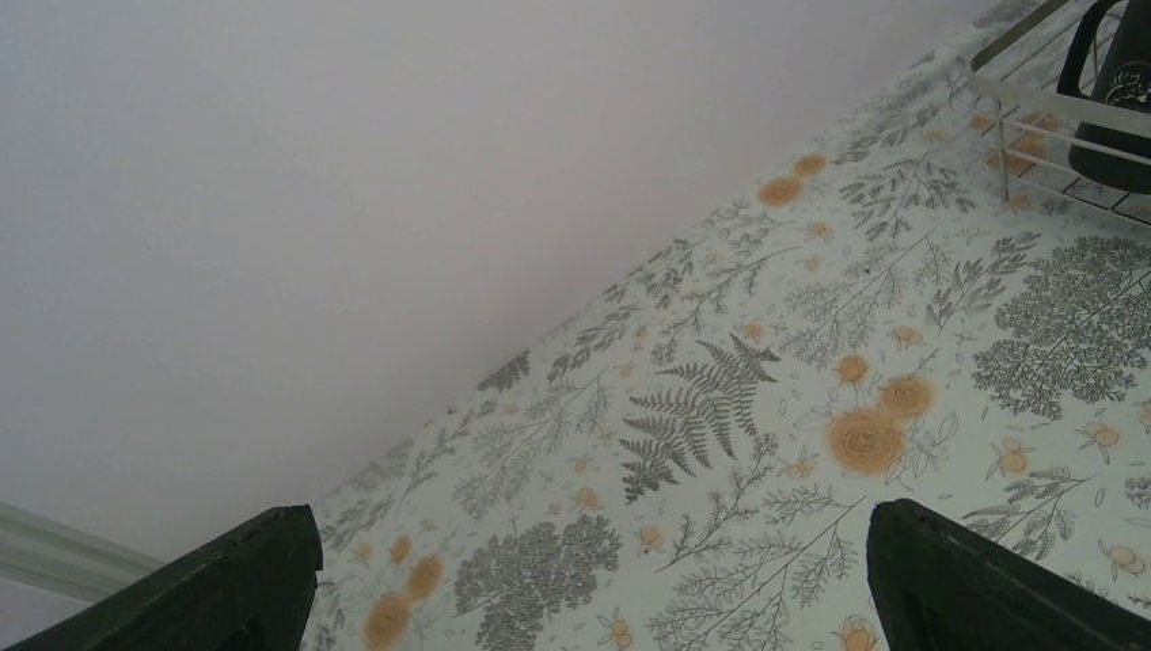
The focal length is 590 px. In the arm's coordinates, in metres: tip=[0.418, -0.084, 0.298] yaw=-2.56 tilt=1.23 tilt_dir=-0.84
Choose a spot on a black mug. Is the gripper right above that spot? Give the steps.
Black mug: at (1124, 71)
Going straight down, the gripper lands: below the picture
Error right in the picture ≈ 0.261 m
Error up in the picture ≈ 0.293 m
Picture right, in the arm's axes = (cos(yaw), sin(yaw)) = (cos(-2.56), sin(-2.56)) = (-0.836, -0.549)
Picture up, in the arm's axes = (-sin(yaw), cos(yaw)) = (0.549, -0.836)
Move = error right * picture right + error up * picture up = 0.261 * (-0.836, -0.549) + 0.293 * (0.549, -0.836) = (-0.057, -0.388) m
New position = tip + move = (0.418, -0.084) + (-0.057, -0.388) = (0.361, -0.472) m
Length of the move = sqrt((-0.057)^2 + (-0.388)^2) = 0.392 m
Lined up (within 0.02 m)? 0.392 >= 0.02, so no
